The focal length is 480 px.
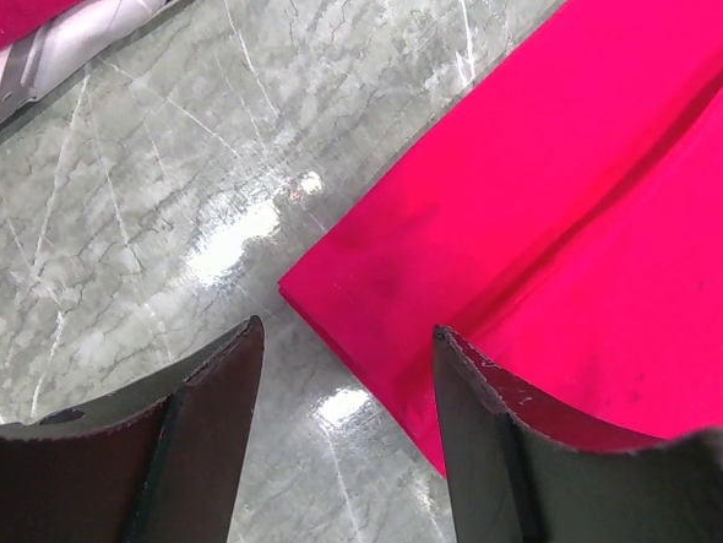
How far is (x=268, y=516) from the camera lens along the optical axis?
217 millimetres

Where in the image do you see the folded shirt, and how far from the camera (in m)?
[86, 42], 0.172 m

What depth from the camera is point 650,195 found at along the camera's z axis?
21.4cm

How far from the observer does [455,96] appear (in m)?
0.204

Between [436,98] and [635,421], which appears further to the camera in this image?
[635,421]

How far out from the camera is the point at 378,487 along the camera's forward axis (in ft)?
0.724

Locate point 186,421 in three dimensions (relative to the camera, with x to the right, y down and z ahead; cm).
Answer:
(-3.2, 2.8, 8.8)

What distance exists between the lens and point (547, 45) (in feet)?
0.664

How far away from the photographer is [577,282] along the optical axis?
0.216 metres

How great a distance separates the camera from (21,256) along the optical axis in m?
0.193

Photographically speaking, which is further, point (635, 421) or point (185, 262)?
point (635, 421)

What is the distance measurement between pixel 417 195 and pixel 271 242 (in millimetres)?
65

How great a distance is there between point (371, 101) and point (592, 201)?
10.7 centimetres

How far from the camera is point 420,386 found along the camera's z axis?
0.215 metres

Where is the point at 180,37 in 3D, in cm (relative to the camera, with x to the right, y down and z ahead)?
(-7.2, -9.3, 19.0)

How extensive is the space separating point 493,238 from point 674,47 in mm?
115

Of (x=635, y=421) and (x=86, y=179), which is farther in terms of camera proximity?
(x=635, y=421)

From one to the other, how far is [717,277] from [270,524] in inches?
9.40
